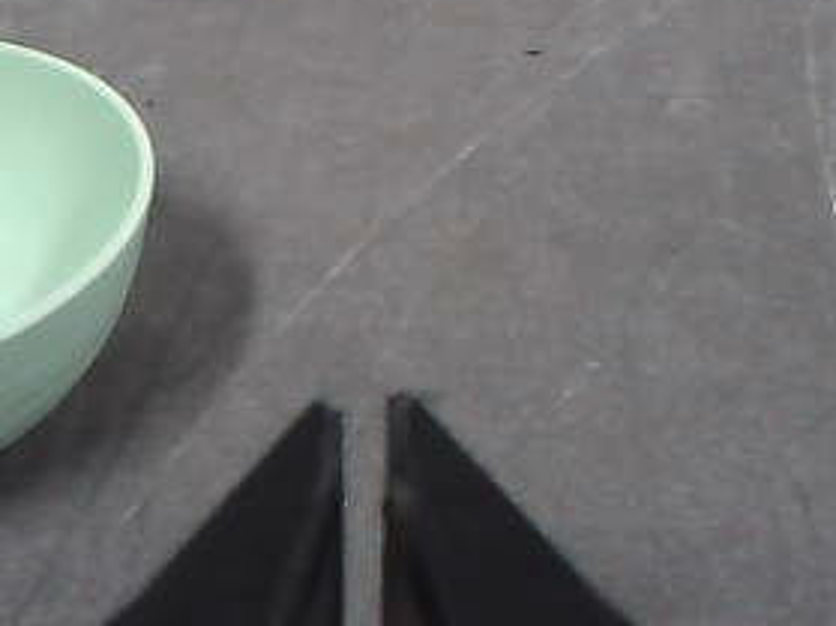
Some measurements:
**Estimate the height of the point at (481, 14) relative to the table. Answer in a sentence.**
Its height is 0 mm.

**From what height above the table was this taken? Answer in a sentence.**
It's 218 mm up.

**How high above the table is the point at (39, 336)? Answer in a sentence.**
Its height is 50 mm.

